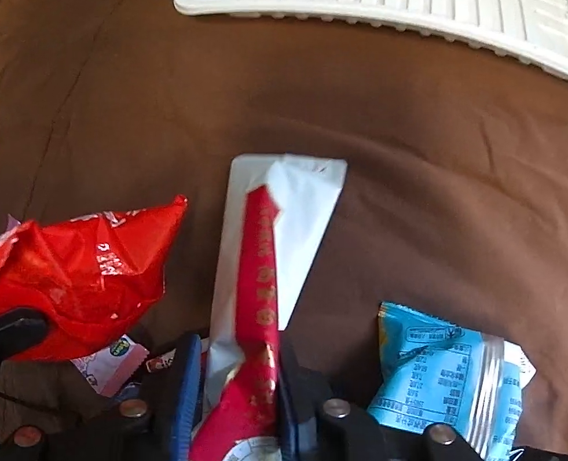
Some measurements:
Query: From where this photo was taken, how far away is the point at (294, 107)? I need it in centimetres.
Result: About 17.9 centimetres.
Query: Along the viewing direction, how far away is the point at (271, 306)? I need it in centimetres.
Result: About 11.0 centimetres.
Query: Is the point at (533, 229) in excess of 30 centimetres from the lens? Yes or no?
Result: No.
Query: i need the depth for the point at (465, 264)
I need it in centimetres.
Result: About 14.4 centimetres.
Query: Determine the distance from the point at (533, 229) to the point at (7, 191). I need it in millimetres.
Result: About 365 millimetres.
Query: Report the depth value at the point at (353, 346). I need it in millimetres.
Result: About 151 millimetres.
